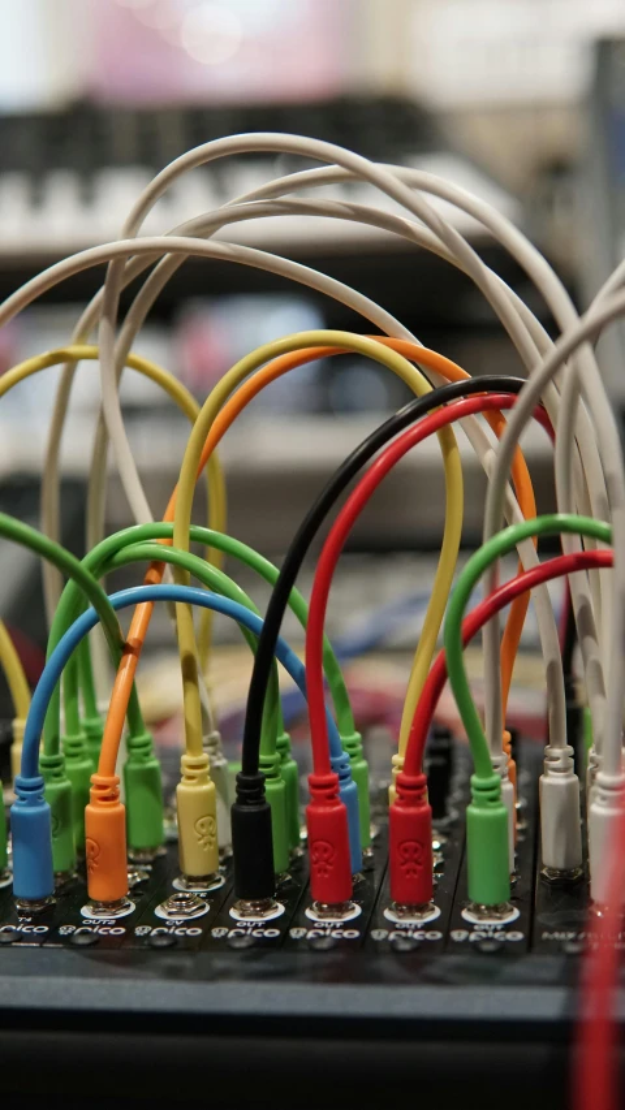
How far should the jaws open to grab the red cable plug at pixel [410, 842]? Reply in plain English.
The estimated width of the red cable plug at pixel [410, 842] is 0.3 in.
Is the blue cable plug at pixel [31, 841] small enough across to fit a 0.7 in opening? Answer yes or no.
Yes
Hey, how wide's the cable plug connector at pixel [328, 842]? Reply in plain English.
Measured across, the cable plug connector at pixel [328, 842] comes to 0.3 in.
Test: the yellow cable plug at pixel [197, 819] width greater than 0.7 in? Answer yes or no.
No
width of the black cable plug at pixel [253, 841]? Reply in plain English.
The width of the black cable plug at pixel [253, 841] is 0.3 in.
